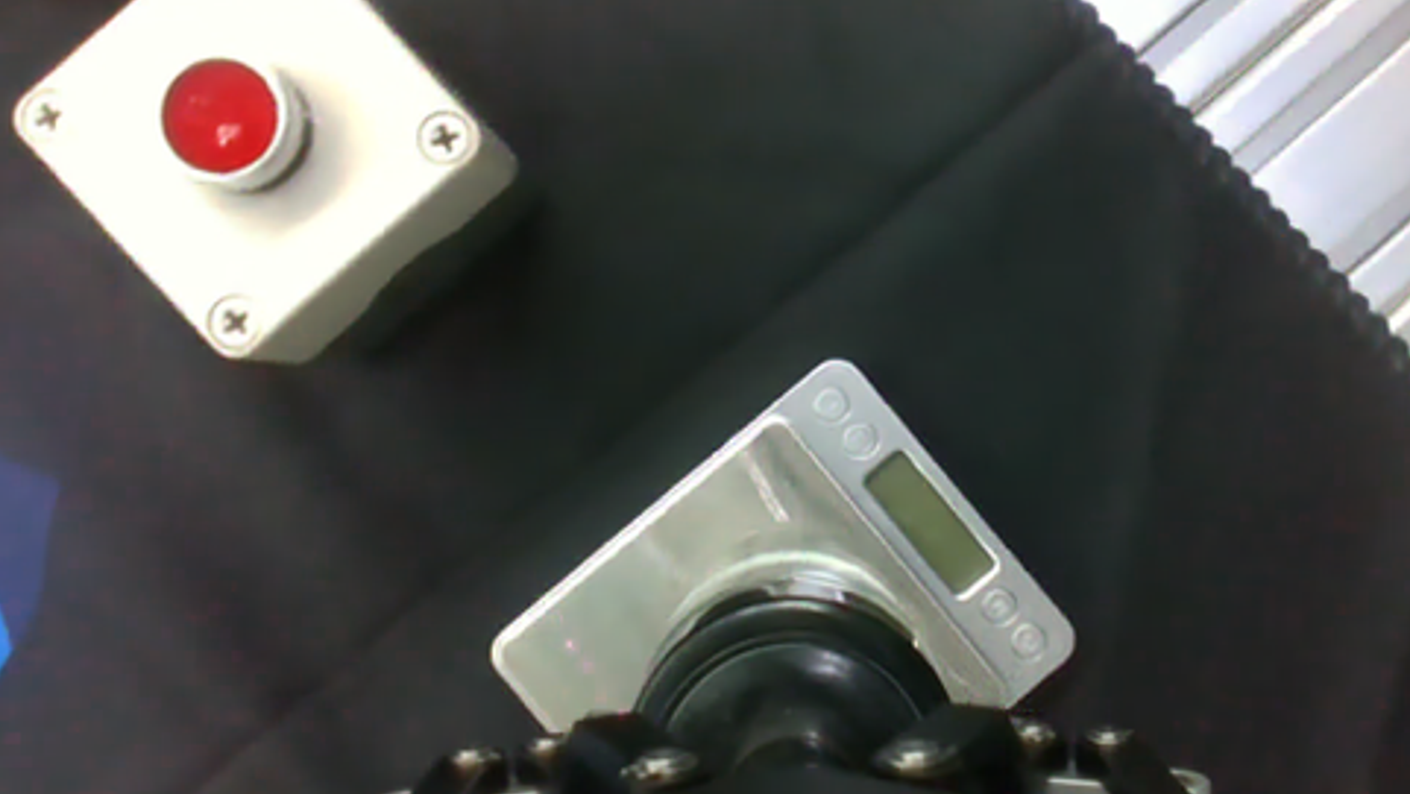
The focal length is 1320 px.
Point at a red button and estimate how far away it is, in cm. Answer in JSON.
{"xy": [224, 104], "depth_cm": 27.7}
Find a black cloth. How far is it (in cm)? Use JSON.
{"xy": [869, 165], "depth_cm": 38.0}
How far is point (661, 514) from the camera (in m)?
0.363
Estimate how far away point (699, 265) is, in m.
0.377
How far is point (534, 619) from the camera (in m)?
0.361
